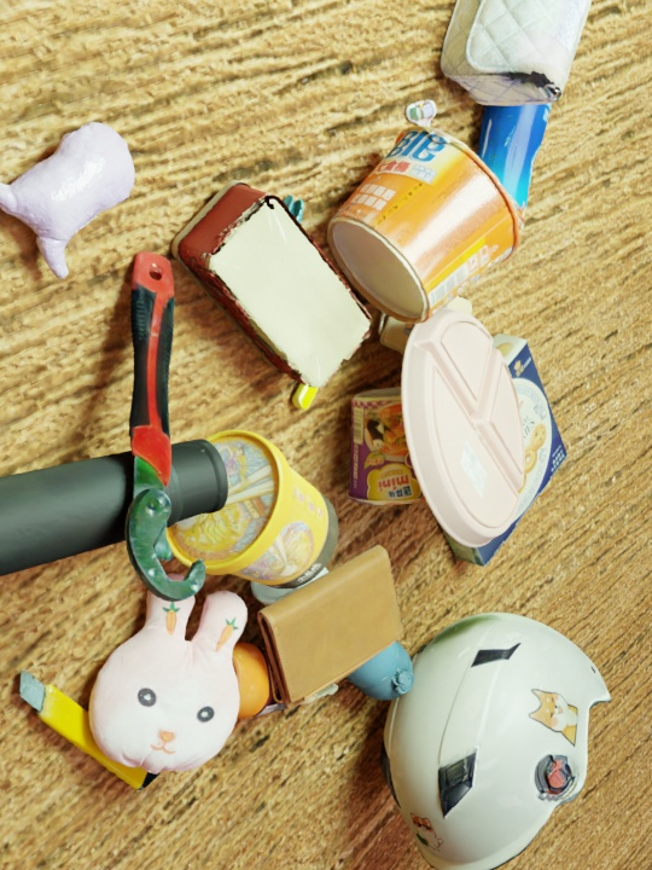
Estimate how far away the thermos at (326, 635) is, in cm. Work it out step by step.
Edge pixels: (361, 554), (391, 700)
Actual span across the line of sight ≈ 14.3 cm
Span in the image = √((391 - 361)² + (700 - 554)²) = 149 px
Focal length ≈ 1110 px
Depth = focal length × actual span / span in the image = 1110 × 14.3 / 149 = 106.5 cm
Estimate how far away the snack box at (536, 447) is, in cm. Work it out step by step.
Edge pixels: (526, 340), (470, 563)
Actual span across the line of sight ≈ 24.9 cm
Span in the image = √((526 - 470)² + (563 - 340)²) = 230 px
Depth = focal length × actual span / span in the image = 1110 × 24.9 / 230 = 120.2 cm
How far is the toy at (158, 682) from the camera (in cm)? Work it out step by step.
Edge pixels: (154, 596), (156, 775)
Actual span across the line of sight ≈ 14.8 cm
Span in the image = √((156 - 154)² + (775 - 596)²) = 179 px
Depth = focal length × actual span / span in the image = 1110 × 14.8 / 179 = 91.8 cm
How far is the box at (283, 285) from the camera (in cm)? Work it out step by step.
Edge pixels: (206, 203), (348, 358)
Actual span across the line of sight ≈ 17.3 cm
Span in the image = √((348 - 206)² + (358 - 203)²) = 210 px
Depth = focal length × actual span / span in the image = 1110 × 17.3 / 210 = 91.4 cm
